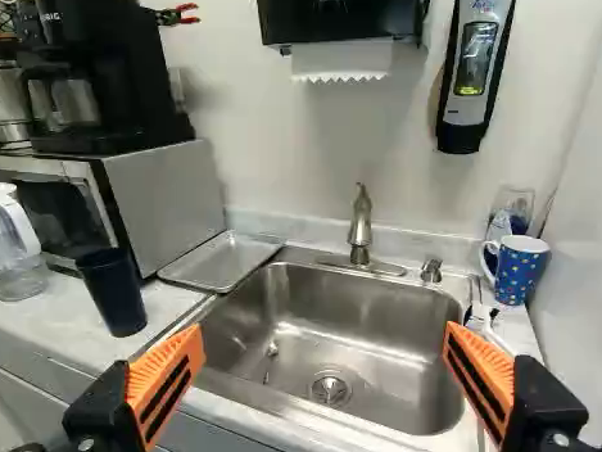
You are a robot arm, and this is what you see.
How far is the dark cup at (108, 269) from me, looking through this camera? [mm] 533 mm
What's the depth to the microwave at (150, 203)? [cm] 72.6 cm
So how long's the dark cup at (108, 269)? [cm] 17.4 cm
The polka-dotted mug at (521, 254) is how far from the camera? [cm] 61.0 cm
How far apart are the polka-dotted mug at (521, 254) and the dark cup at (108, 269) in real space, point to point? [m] 0.784 m
